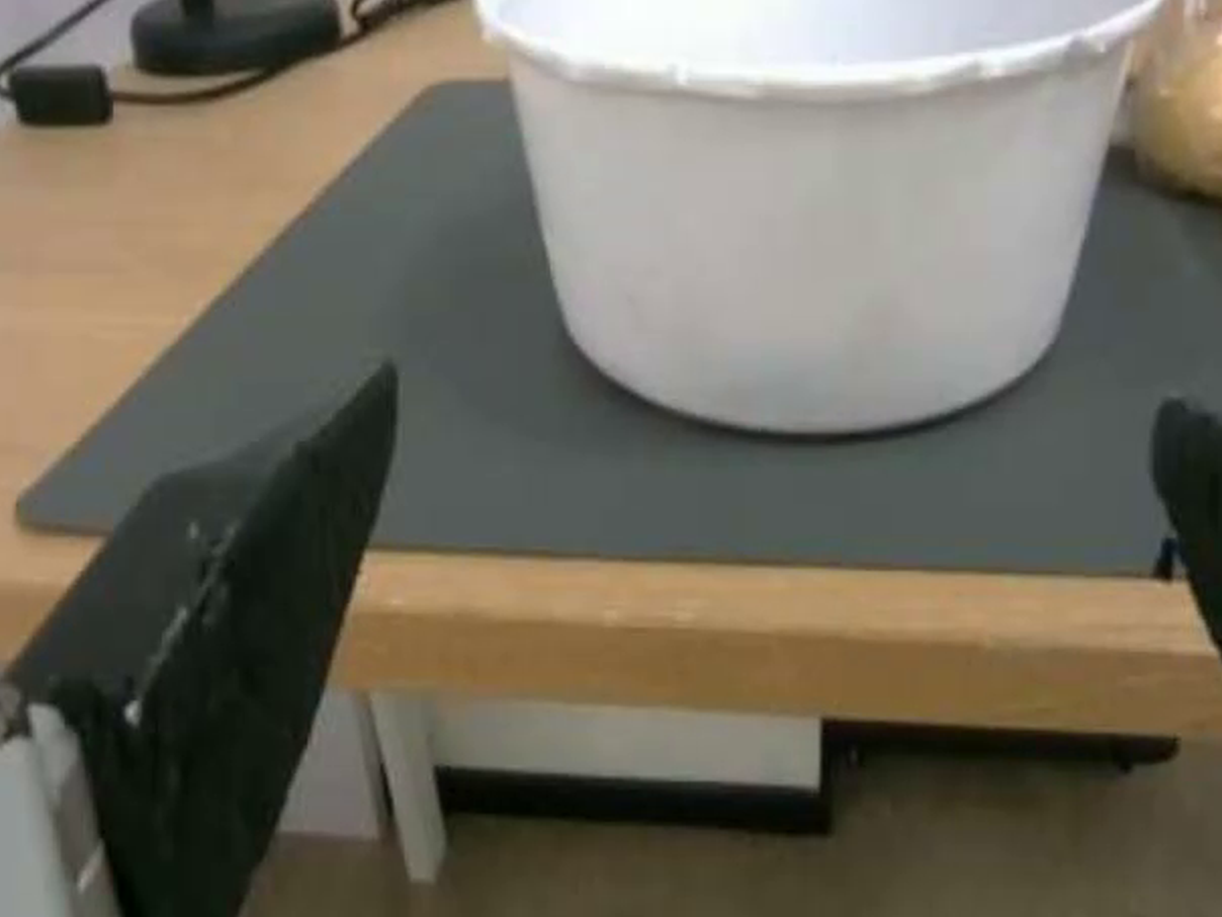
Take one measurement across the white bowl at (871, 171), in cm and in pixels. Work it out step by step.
Physical size ~ 18.0 cm
Opposite edges: (531, 171), (1099, 171)
Size in the image = 1099 - 531 = 568 px
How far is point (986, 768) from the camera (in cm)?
132.5
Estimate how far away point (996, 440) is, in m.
0.327
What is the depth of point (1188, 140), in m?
0.438
